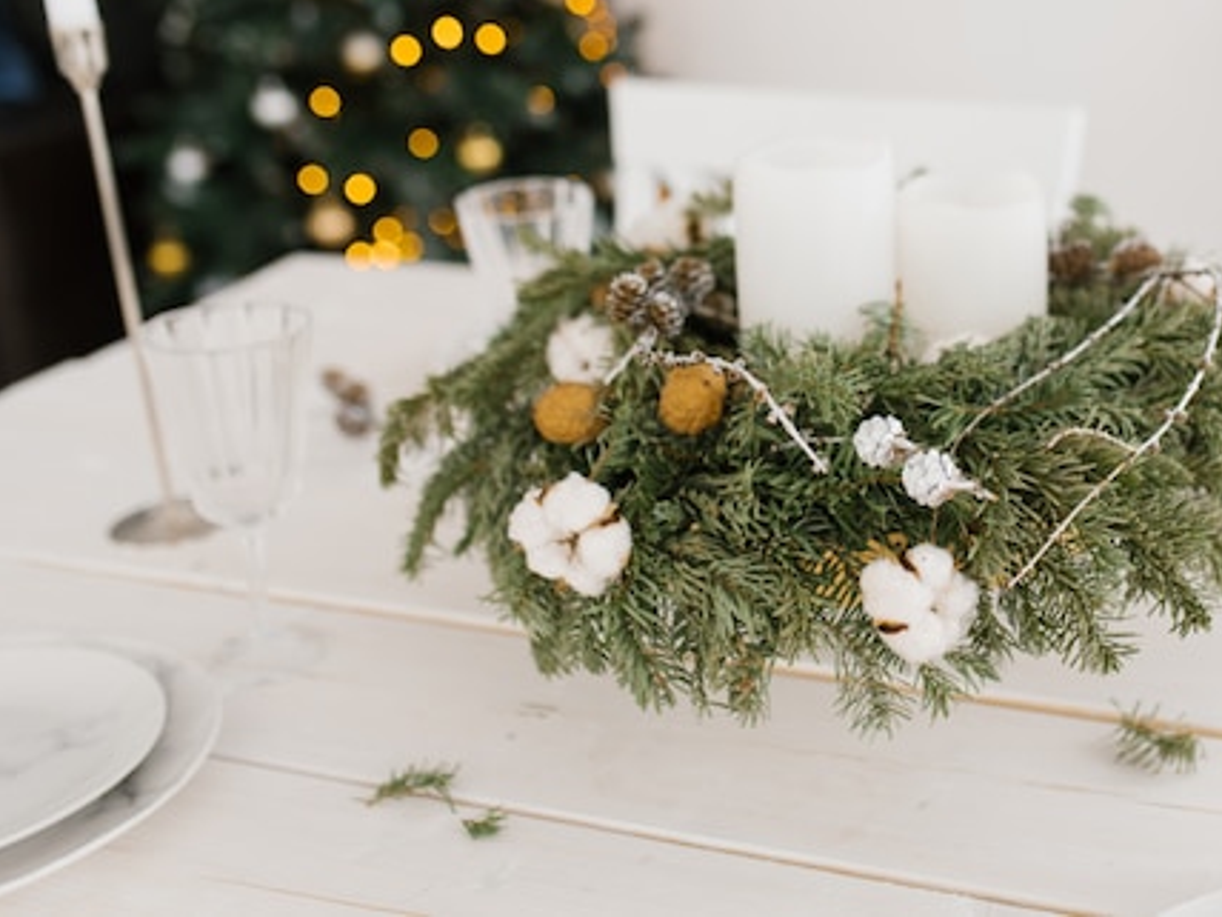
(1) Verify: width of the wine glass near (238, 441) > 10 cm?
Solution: no
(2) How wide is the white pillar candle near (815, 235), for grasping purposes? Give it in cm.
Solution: 8 cm
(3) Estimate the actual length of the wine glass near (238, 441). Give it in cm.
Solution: 20 cm
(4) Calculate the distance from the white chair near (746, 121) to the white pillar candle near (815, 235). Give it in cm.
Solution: 70 cm
